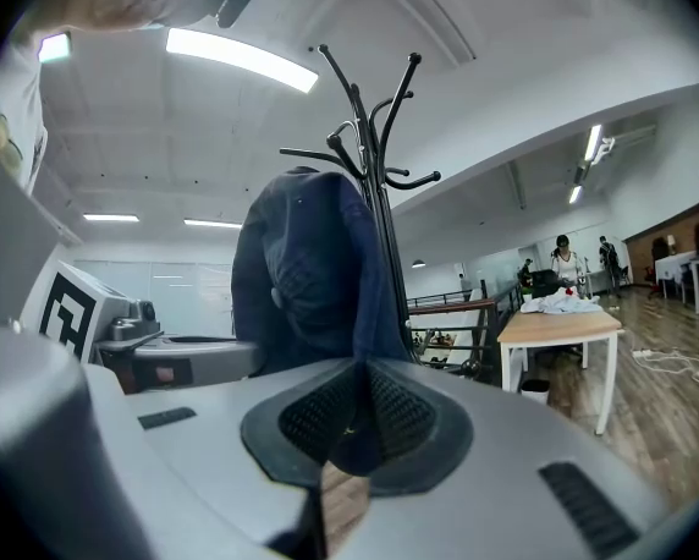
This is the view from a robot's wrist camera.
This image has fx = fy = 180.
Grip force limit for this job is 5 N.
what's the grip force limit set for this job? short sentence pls The grip force limit is 5 N.
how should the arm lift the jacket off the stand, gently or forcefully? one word Gently
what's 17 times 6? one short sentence 17 times 6 is 102.
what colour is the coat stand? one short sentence The coat stand is black.
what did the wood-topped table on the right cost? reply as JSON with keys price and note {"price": null, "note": "can't tell the price from a photo"}
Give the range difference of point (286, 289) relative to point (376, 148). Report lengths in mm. -205
